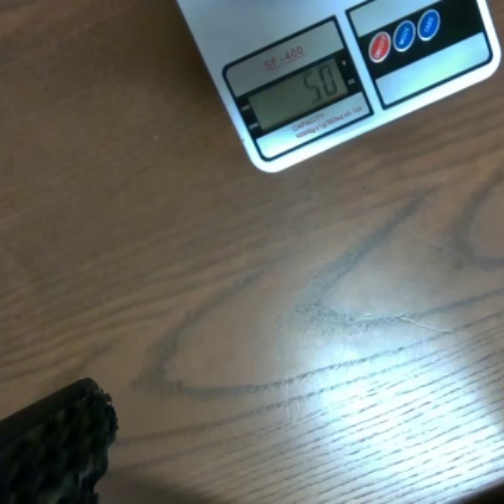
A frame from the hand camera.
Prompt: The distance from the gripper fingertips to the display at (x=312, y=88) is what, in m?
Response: approximately 0.197 metres

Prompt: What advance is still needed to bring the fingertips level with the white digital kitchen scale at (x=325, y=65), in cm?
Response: approximately 19.5 centimetres

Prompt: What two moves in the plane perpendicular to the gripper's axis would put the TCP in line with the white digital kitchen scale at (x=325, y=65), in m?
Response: 0.003 metres right; 0.055 metres up

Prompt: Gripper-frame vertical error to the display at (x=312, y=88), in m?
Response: 0.043 metres up

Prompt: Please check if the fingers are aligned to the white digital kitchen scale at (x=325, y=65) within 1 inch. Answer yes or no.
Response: no

